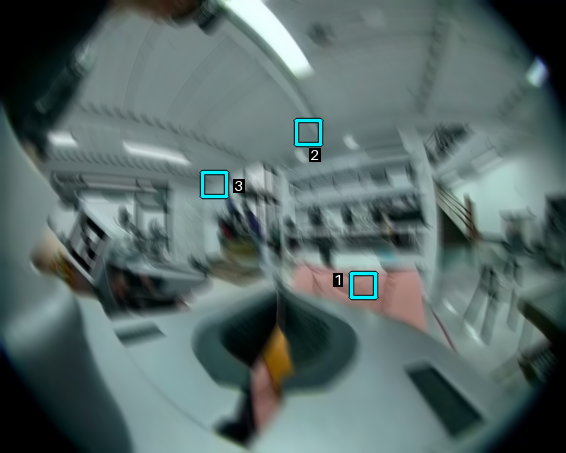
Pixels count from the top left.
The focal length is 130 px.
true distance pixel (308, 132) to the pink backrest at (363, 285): 279 cm.
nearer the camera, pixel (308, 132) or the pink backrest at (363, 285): The pink backrest at (363, 285).
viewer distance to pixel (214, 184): 426 cm.
